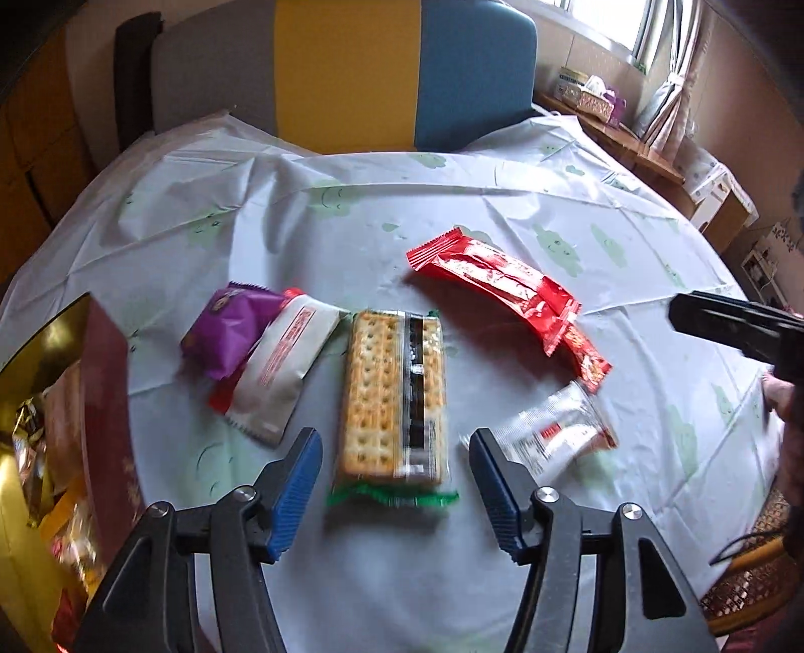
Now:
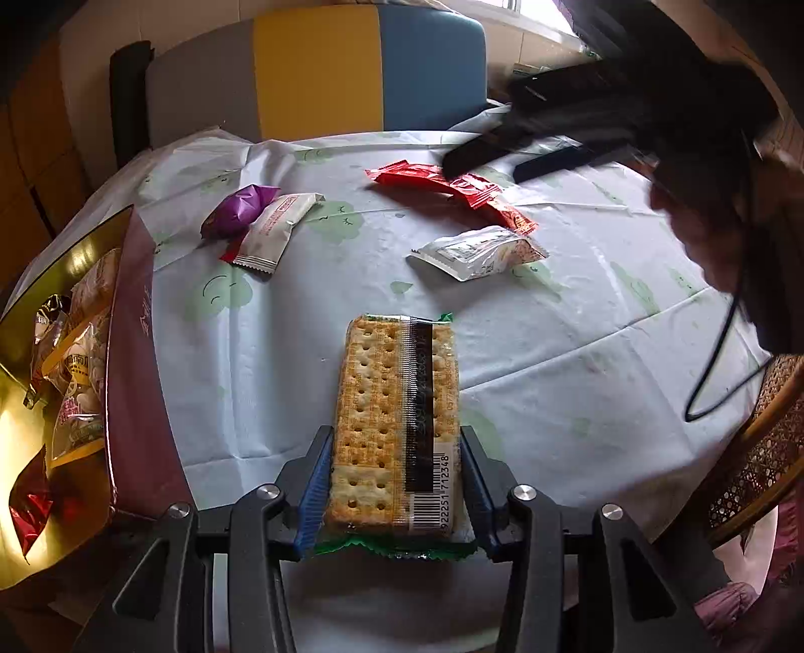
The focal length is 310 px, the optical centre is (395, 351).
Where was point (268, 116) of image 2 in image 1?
[285, 108]
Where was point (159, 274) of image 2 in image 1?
[136, 402]
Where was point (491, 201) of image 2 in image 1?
[567, 331]
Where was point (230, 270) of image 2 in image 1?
[225, 430]
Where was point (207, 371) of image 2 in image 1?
hidden
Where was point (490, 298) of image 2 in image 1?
hidden
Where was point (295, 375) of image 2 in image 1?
[327, 610]
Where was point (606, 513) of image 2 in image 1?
on the gripper
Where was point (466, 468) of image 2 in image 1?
on the gripper
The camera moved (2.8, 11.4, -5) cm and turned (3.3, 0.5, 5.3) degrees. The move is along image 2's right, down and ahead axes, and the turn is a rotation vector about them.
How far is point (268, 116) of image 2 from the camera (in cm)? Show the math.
Match in image 1: (285, 108)
Lens distortion: too large to triangulate
Depth by eye ≈ 64.8 cm
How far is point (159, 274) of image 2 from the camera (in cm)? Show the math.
Match in image 1: (136, 402)
Lens distortion: too large to triangulate
Depth by eye ≈ 18.4 cm
